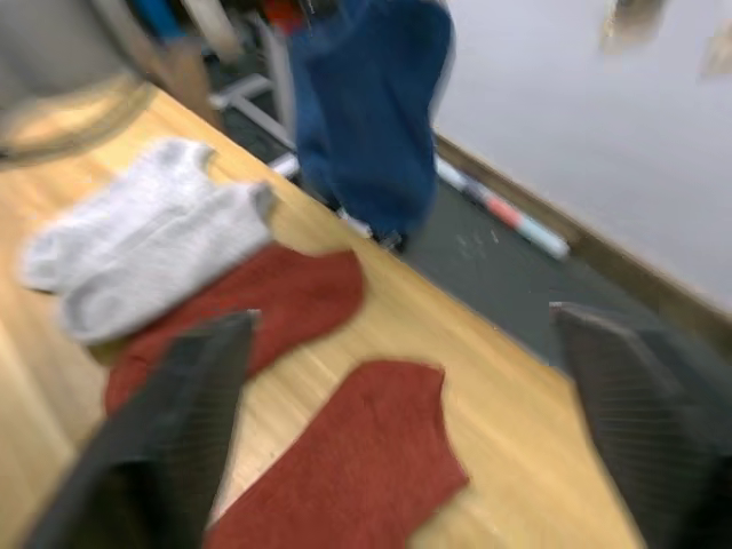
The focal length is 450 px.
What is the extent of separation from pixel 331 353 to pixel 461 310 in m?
0.100

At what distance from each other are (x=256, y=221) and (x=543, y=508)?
281 millimetres

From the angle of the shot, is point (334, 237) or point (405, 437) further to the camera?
point (334, 237)

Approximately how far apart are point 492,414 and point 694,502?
228mm

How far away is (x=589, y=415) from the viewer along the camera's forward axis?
88 mm

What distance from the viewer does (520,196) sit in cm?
118.9

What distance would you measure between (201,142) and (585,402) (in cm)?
44.8

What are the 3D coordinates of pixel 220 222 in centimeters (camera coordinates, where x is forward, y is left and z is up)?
(37.5, 12.3, 4.0)

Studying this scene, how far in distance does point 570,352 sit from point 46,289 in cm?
38.3

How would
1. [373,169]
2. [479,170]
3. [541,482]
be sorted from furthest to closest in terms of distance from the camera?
[479,170]
[373,169]
[541,482]

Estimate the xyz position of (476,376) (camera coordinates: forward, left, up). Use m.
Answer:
(0.295, -0.072, -0.070)

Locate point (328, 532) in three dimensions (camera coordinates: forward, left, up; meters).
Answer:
(0.238, 0.020, -0.140)

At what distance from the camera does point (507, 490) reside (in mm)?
251

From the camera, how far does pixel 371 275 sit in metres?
0.351

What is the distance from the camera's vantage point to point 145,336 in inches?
12.36

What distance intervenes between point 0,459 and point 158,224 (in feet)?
0.626

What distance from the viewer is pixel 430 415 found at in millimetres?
279

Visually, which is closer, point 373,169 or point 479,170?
point 373,169

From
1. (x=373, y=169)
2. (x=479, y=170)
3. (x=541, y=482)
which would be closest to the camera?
(x=541, y=482)

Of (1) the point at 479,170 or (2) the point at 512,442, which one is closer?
(2) the point at 512,442

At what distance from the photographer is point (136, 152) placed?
0.449m

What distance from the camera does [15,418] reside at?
0.288 metres

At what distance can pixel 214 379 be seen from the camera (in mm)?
76
